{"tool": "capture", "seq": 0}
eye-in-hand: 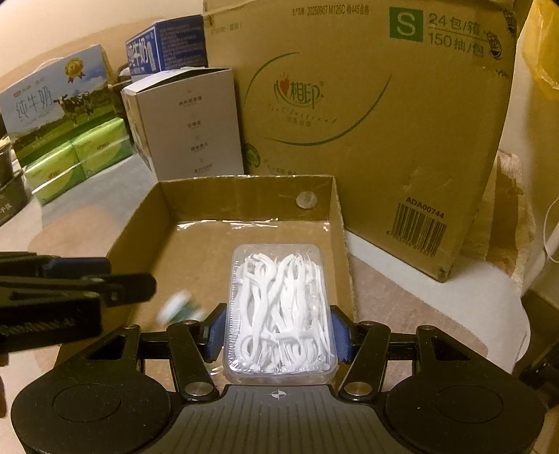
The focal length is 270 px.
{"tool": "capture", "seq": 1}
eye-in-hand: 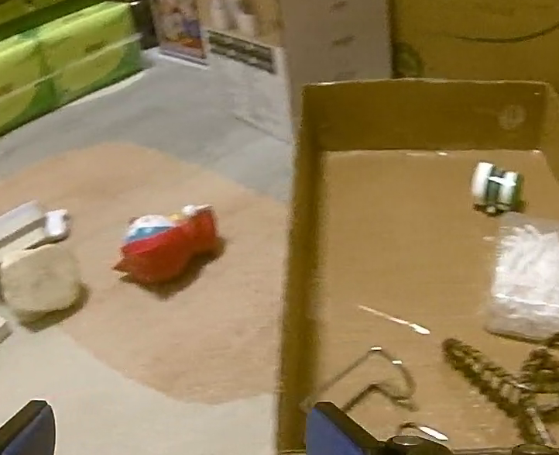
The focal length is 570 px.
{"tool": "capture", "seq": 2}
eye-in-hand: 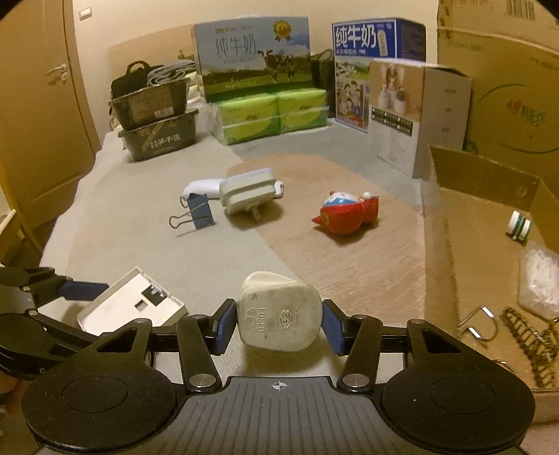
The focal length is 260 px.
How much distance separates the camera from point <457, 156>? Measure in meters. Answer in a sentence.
The camera is 0.294m from point <457, 156>.
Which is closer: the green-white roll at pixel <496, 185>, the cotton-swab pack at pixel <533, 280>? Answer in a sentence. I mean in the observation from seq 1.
The cotton-swab pack is closer to the camera.
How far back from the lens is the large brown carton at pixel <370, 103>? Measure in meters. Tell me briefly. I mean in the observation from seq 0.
Somewhere near 0.217m.
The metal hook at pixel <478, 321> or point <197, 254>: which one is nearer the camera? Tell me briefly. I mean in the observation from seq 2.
The metal hook at pixel <478, 321>, I think.
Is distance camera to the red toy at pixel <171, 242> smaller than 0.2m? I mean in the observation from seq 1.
No.
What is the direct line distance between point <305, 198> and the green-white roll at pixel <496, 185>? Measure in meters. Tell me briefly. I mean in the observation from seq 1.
Straight line: 0.140m.
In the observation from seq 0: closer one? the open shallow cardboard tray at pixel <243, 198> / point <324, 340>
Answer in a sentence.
That would be point <324, 340>.
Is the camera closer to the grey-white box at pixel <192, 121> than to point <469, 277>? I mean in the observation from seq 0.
No.
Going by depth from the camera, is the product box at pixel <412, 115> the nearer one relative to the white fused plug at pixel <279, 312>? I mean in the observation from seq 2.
No.
